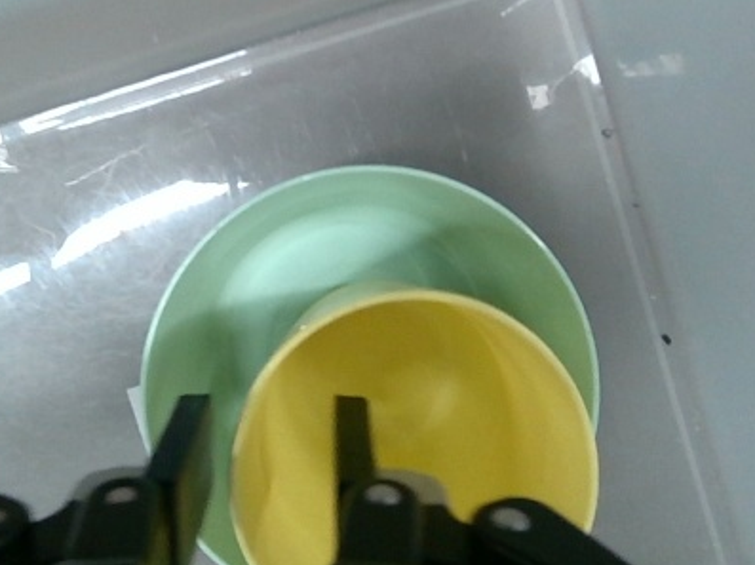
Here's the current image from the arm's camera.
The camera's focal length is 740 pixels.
Quick one: in the hand's frame, is the bowl at pixel (331, 236) up or down from the tool line, and how far in centimetres? Reply in plain English.
Aligning the fingers with the bowl at pixel (331, 236), as seen in the wrist camera, takes a vertical move of 4cm up.
I need to center on the bowl at pixel (331, 236). Shift left or right? Reply in plain English.
To bring the tool in line with the bowl at pixel (331, 236), nudge it right.
What's the sideways correction so the jaws line up with the cup at pixel (432, 421) in centimetres? Reply in plain English.
To line the gripper up with the cup at pixel (432, 421), it needs to move 4cm to the right.
how far do the fingers have to go forward to get to the bowl at pixel (331, 236)
(in centimetres) Reply in plain English.
Ignoring sideways offset, the bowl at pixel (331, 236) is ahead of the fingertips along the approach axis by 8cm.
